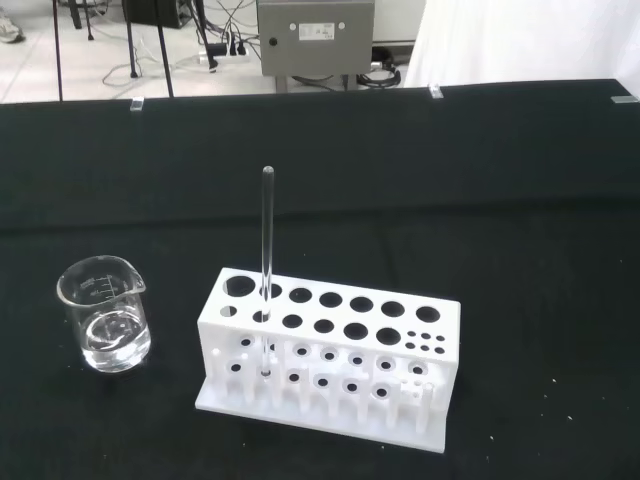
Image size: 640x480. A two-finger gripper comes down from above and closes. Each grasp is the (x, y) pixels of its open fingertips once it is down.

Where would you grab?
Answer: [[55, 318], [152, 286]]

